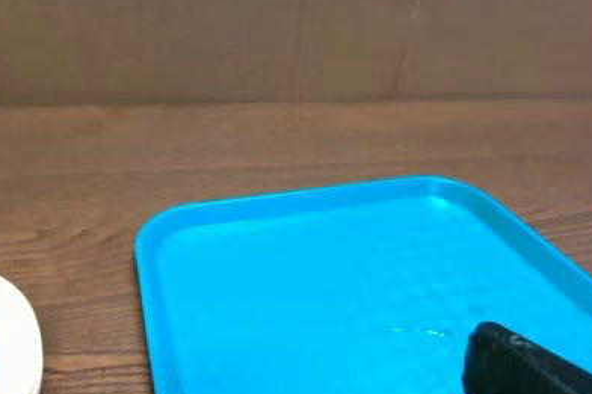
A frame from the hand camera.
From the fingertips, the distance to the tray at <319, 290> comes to 25.5 cm.
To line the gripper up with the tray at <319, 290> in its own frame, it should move 6.3 cm right and 15.0 cm down.
